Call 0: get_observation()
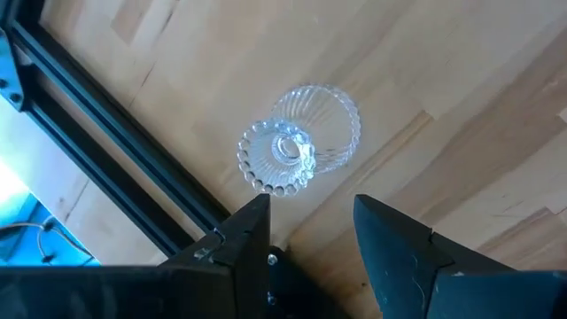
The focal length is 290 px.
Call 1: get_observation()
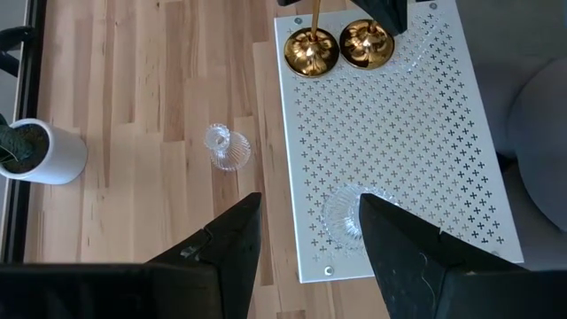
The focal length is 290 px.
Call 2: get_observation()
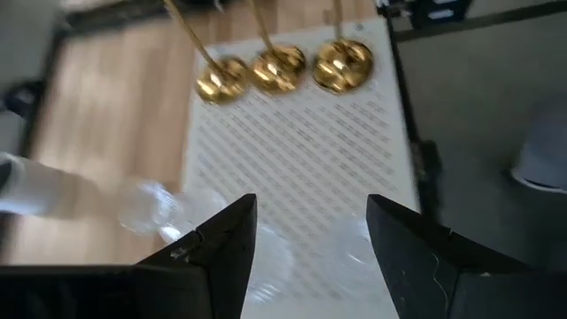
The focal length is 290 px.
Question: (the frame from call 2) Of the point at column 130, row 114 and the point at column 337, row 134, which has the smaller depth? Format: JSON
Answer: {"result": "point at column 337, row 134"}

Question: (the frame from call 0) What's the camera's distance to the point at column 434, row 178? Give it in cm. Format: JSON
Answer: {"result_cm": 20.4}

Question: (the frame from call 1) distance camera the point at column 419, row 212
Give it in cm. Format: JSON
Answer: {"result_cm": 30.8}

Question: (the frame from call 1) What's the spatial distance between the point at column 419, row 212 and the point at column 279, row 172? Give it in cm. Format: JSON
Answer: {"result_cm": 23.5}

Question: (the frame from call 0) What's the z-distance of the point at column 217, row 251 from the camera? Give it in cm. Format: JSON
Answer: {"result_cm": 6.5}

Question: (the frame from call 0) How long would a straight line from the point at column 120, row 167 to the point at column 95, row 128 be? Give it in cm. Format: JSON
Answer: {"result_cm": 4.4}

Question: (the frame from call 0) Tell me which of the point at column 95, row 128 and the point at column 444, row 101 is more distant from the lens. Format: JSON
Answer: {"result": "point at column 95, row 128"}

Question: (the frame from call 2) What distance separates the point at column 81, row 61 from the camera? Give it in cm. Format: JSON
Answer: {"result_cm": 63.3}

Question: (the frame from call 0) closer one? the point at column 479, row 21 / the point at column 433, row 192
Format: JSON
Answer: {"result": "point at column 479, row 21"}

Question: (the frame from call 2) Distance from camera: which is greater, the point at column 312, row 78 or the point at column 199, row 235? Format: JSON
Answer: {"result": "point at column 312, row 78"}

